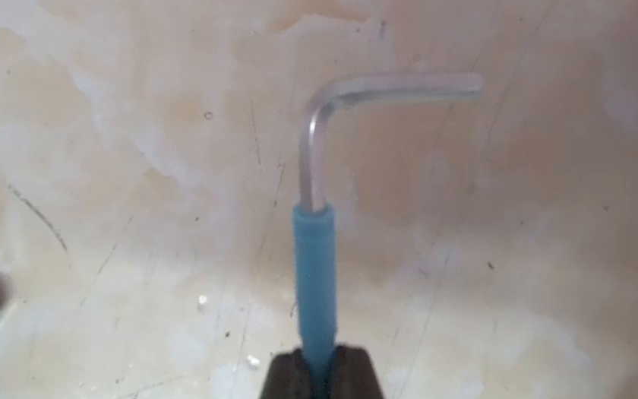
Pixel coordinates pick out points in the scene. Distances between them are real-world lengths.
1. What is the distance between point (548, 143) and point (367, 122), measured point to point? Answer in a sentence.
The real-world distance between point (548, 143) and point (367, 122) is approximately 5.3 cm.
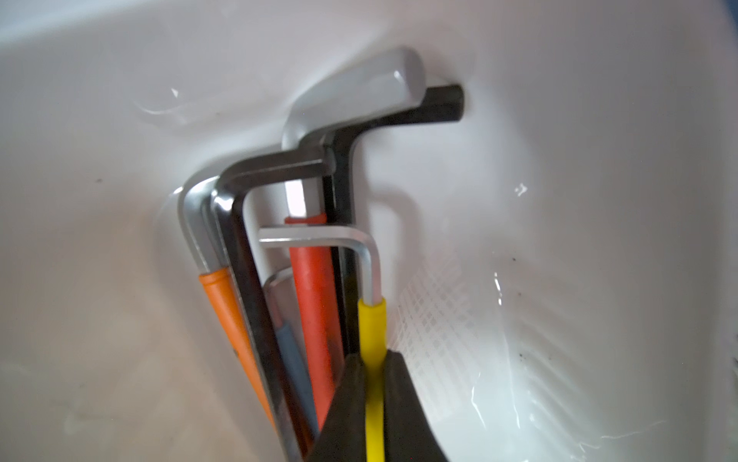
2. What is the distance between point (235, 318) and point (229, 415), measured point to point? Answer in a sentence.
The real-world distance between point (235, 318) and point (229, 415) is approximately 5.6 cm.
